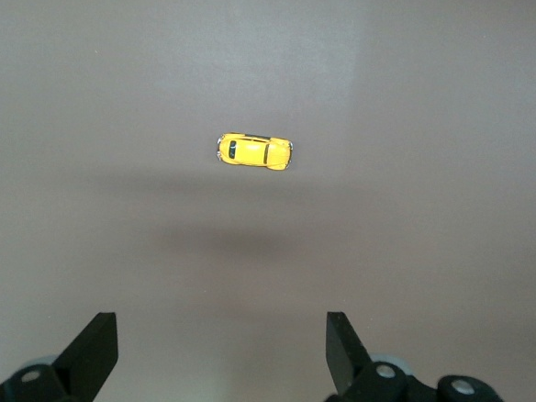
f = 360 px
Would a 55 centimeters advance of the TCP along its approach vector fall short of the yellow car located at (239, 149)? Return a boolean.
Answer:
false
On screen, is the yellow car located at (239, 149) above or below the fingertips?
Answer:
above
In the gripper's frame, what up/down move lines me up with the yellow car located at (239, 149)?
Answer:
up 8.4 centimeters
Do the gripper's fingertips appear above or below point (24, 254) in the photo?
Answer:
below
